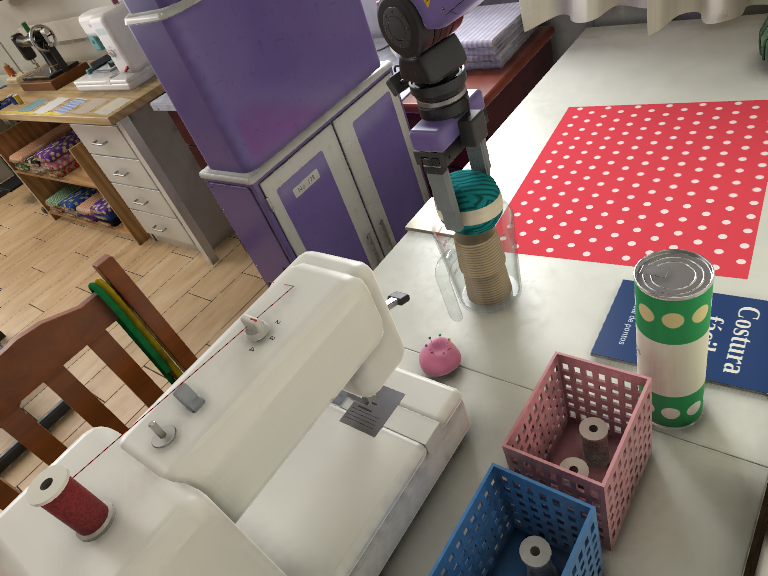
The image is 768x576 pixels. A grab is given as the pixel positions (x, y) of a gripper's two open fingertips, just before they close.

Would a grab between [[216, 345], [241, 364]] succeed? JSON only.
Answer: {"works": false, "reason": "misses"}

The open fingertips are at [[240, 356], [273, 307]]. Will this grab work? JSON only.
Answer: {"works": true}

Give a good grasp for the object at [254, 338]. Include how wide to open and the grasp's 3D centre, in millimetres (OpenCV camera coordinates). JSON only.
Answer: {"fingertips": [[255, 314], [258, 349]], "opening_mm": 51, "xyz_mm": [-117, 40, 524]}

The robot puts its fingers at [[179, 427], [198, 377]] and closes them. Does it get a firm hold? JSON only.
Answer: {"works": true}

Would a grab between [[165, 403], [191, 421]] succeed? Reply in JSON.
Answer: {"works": false, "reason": "slips"}

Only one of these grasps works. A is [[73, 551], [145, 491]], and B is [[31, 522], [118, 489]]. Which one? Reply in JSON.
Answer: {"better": "B", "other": "misses"}

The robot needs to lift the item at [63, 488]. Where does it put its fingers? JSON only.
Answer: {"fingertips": [[44, 538], [102, 475]]}

